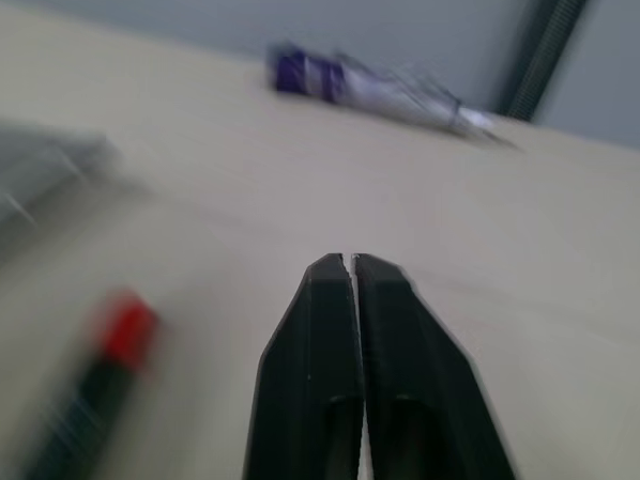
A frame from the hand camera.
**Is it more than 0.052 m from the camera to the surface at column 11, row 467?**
yes

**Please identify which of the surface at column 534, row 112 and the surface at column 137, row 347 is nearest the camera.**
I'd say the surface at column 137, row 347.

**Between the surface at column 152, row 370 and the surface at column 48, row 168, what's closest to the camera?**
The surface at column 152, row 370 is closer.

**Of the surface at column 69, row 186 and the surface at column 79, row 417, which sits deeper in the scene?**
The surface at column 69, row 186 is further.

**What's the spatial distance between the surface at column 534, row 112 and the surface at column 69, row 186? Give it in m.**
My estimate is 0.815 m.

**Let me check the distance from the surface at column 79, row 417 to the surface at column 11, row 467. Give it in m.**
It comes to 0.020 m.

